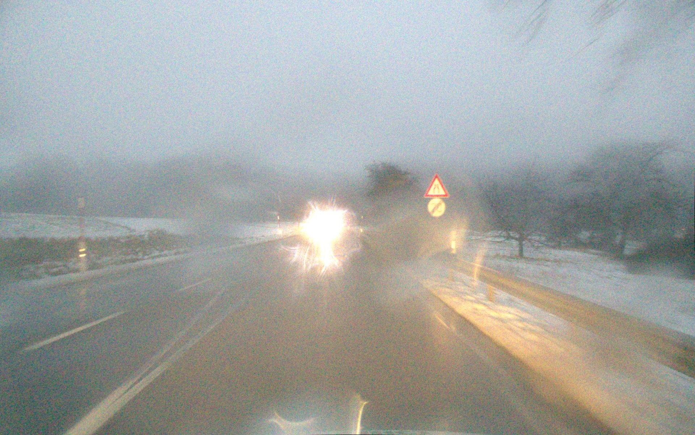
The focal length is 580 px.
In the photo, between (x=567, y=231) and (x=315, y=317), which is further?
(x=567, y=231)

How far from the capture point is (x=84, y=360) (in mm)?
6379

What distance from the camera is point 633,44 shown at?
240 inches

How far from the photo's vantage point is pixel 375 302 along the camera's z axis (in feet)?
33.9

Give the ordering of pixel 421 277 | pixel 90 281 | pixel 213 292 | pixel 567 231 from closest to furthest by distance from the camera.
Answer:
pixel 213 292
pixel 421 277
pixel 90 281
pixel 567 231

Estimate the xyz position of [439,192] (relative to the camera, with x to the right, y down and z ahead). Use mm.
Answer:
(2761, -646, 18744)

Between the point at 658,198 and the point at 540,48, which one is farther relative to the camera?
the point at 658,198

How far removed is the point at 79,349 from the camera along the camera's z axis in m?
6.86

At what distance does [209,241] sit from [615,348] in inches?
1575

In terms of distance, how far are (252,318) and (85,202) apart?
37.0 ft

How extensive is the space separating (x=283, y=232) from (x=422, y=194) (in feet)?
157

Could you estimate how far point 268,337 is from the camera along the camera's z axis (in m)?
7.60

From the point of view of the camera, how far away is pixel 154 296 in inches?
455

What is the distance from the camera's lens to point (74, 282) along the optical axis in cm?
1486

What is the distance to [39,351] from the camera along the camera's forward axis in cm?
708

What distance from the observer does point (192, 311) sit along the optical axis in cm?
956

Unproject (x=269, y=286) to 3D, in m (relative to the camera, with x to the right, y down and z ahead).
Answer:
(-1.87, 1.54, 13.03)

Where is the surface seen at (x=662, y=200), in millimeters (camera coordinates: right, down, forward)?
(27453, -1143, 51794)

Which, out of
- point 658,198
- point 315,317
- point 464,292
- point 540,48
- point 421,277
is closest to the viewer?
point 540,48

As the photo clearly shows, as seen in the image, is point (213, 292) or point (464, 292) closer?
point (464, 292)

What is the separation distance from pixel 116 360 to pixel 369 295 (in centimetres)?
603

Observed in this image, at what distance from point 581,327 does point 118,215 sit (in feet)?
50.7

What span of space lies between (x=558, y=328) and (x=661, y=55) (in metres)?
3.67
